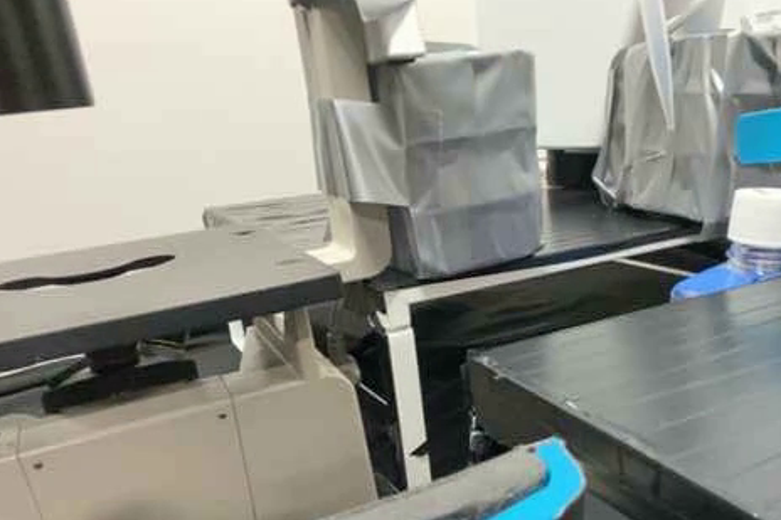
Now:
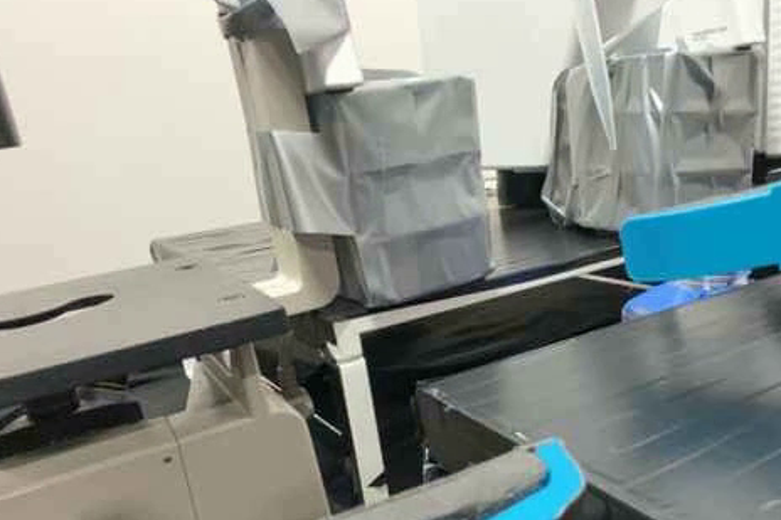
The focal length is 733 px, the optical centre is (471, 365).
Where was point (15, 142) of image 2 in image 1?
[90, 101]
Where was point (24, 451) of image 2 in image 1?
[85, 402]
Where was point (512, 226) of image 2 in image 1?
[561, 206]
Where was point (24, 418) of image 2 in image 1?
[87, 370]
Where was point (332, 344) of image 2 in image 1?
[381, 313]
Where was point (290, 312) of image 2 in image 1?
[343, 278]
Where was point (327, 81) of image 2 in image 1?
[390, 51]
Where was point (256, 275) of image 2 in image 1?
[309, 244]
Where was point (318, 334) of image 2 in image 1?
[368, 303]
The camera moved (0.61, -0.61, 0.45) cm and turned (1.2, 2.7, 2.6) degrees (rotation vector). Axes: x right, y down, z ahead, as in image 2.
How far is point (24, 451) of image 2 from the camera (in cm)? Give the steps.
Same point in image 1: (85, 402)
Lens distortion: small
Without the rotation = (85, 402) rotated by (-1.2, -2.7, -2.6) degrees = (42, 437)
Shift in x = 42 − 24 = 18 px
Pixels from centre = 42 − 471 = -429 px
Depth = (focal length × move right − pixels from centre × move ahead) ÷ shift = (733 × 0.61 − (-429) × 0.45) ÷ 18 = (447.13 − (-193.05)) ÷ 18 = 640.18 ÷ 18 = 35.6 cm
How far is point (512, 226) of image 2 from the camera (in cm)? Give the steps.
Same point in image 1: (561, 206)
Lens distortion: small
Without the rotation = (561, 206) rotated by (-1.2, -2.7, -2.6) degrees = (519, 220)
Shift in x = 519 − 512 = 7 px, too small to triangulate
Depth ≈ 60.2 cm
